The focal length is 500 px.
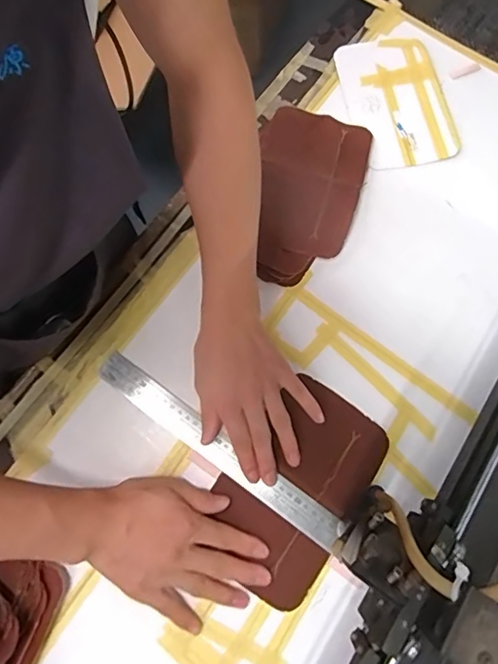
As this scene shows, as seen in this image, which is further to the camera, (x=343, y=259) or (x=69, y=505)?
(x=343, y=259)

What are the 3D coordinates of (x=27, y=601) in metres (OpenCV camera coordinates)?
(-0.192, 0.231, 0.485)

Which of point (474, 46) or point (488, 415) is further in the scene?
point (474, 46)

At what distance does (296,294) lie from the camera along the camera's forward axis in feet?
1.87

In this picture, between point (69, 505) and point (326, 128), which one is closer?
point (69, 505)

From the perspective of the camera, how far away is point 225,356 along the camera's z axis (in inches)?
19.70

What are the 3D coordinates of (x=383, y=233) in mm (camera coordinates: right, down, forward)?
(163, -121, 587)

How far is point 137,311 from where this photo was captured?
56.8 centimetres

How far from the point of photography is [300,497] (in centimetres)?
52.7

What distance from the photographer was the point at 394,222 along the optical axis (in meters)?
0.59

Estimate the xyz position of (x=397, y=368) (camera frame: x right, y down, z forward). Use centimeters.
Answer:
(16.3, 3.7, 54.7)

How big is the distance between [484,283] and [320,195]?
21.7 cm

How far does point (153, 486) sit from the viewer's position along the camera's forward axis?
19.18 inches

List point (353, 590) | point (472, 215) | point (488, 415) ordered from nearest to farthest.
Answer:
point (488, 415), point (353, 590), point (472, 215)

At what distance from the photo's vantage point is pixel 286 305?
22.33 inches

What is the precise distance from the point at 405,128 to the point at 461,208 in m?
0.13

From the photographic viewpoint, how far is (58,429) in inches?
21.46

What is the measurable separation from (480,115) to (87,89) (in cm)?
52.5

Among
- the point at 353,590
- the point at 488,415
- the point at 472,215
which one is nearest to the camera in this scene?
the point at 488,415

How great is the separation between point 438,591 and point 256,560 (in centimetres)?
22.5

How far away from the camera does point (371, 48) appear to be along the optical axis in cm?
62.3

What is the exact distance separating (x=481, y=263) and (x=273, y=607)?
1.382 feet

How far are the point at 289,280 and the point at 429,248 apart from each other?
0.578ft
